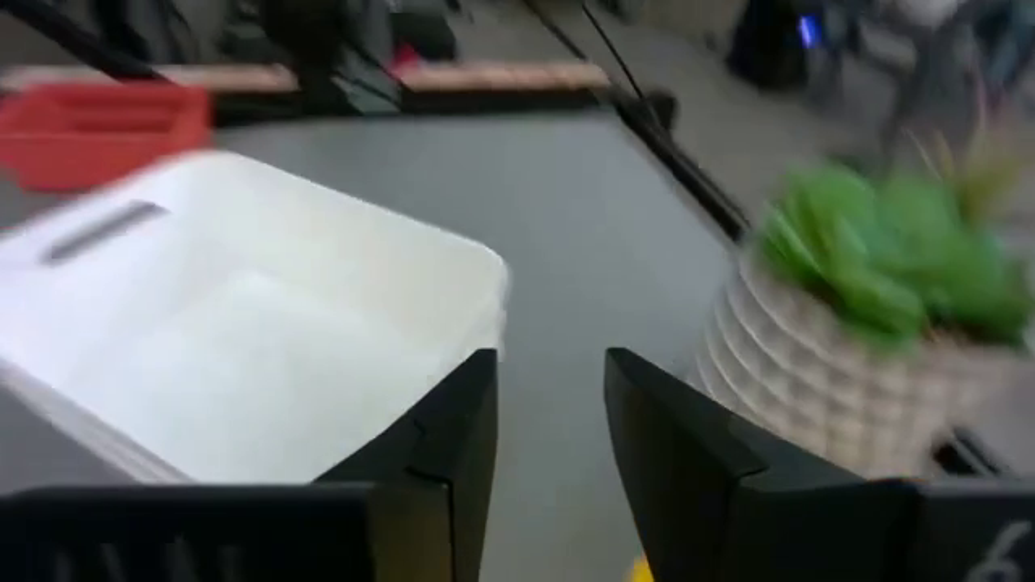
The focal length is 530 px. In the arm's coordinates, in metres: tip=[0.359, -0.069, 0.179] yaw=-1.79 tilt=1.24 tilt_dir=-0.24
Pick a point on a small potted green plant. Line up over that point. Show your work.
Small potted green plant: pixel (875, 307)
Spot straight below the gripper: below the image
Gap right in the image: about 0.139 m
Gap up in the image: about 0.086 m
Image right, in the arm's axes = (cos(yaw), sin(yaw)) = (cos(-1.79), sin(-1.79)) = (-0.217, -0.976)
Image up, in the arm's axes = (-sin(yaw), cos(yaw)) = (0.976, -0.217)
Move = gap right * image right + gap up * image up = 0.139 * (-0.217, -0.976) + 0.086 * (0.976, -0.217) = (0.054, -0.154) m
Target = tip + move = (0.359, -0.069) + (0.054, -0.154) = (0.413, -0.223) m
Length of the move = sqrt(0.054^2 + (-0.154)^2) = 0.163 m
Lined up before moving (within 0.02 m)? 0.163 >= 0.02, so no
